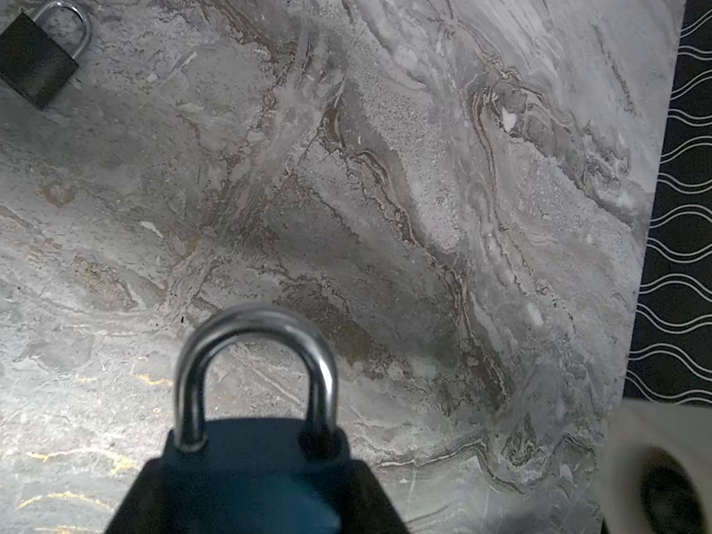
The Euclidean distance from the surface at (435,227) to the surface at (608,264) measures 277 mm.
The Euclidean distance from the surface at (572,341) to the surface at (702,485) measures 446 mm.
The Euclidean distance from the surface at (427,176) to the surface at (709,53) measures 511 mm.
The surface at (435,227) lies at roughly 367 mm from the camera.
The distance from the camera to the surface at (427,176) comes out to 355 mm.
